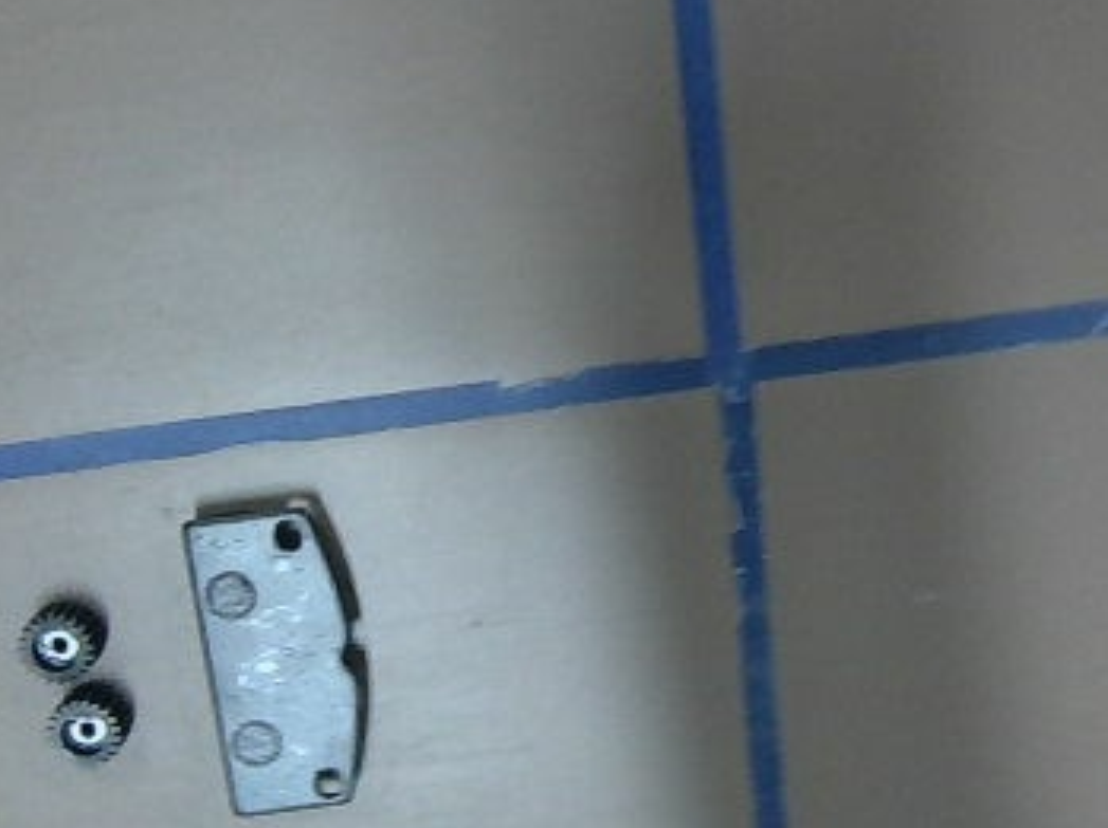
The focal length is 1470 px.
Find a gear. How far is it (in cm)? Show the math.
Pixel: (93, 718)
Endpoints: (71, 754), (117, 685)
Size in the image = sqrt((117 - 71)^2 + (754 - 685)^2) = 83 px
Real size ≈ 2.7 cm
Distance from the camera = focal length * real size / size in the image = 1470 * 2.7 / 83 = 47.8 cm
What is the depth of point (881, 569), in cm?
48.1
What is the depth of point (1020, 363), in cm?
46.6
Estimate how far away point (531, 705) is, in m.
0.490
